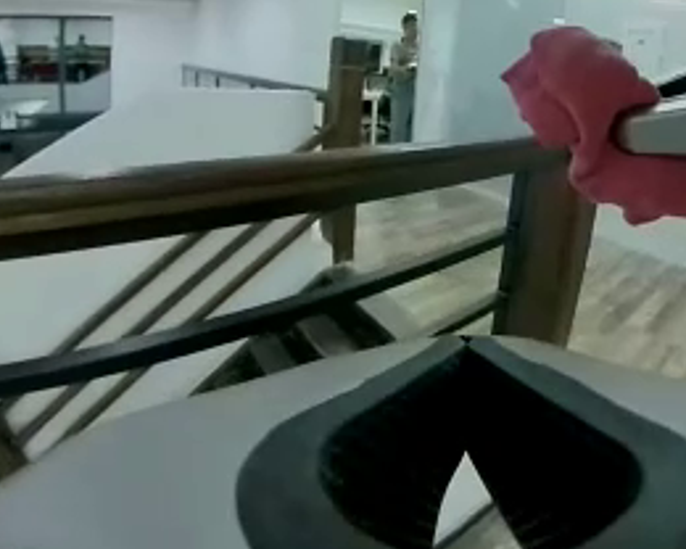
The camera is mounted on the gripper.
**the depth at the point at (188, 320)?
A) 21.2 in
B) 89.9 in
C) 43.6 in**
B) 89.9 in

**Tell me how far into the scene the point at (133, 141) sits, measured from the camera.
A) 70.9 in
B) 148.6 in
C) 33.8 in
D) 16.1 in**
A) 70.9 in

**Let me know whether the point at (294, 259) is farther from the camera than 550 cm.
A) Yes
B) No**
B) No

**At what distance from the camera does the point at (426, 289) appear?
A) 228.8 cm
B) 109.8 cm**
A) 228.8 cm

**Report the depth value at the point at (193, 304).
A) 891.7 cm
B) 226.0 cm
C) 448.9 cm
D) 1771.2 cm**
B) 226.0 cm

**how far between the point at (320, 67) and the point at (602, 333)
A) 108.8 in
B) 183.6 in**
A) 108.8 in

